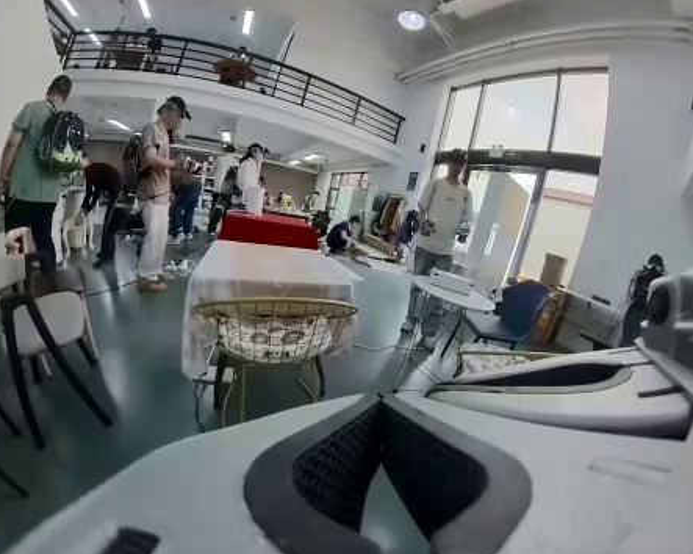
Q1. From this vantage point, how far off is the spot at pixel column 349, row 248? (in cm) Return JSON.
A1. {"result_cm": 469.3}

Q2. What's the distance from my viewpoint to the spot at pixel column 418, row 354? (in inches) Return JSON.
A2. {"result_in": 71.0}

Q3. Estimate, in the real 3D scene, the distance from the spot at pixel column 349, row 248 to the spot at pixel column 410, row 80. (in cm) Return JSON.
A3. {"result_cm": 452.6}

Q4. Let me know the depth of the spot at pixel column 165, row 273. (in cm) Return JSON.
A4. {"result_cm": 228.2}

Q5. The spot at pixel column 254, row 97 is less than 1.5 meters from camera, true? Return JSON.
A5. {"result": false}

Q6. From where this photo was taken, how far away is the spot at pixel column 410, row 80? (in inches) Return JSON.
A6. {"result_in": 185.4}

